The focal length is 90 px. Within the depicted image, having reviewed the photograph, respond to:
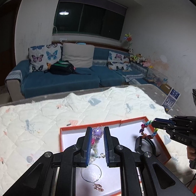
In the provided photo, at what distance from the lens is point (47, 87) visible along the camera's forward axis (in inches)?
38.58

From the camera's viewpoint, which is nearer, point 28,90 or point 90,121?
point 90,121

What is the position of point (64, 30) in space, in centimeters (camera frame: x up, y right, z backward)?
(173.2, -84.8, -178.4)

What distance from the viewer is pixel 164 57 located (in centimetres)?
149.4

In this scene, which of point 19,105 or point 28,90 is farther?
point 28,90

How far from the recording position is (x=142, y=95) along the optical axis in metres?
0.489

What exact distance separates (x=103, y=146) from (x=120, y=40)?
125.53 inches

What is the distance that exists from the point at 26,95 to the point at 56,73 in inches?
21.81

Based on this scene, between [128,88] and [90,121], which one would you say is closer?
[90,121]

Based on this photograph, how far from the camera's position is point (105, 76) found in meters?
1.500

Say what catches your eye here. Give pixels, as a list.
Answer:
- chunky colourful bracelet (148, 131)

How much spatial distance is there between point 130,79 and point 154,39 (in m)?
1.303

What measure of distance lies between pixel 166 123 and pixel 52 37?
2412mm

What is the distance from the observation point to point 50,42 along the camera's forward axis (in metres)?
1.379

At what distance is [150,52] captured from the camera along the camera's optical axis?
1784 mm

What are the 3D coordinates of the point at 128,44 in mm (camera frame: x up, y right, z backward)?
(1618, 889, -2334)

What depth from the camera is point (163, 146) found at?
219mm

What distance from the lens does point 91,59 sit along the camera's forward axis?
171.2 centimetres
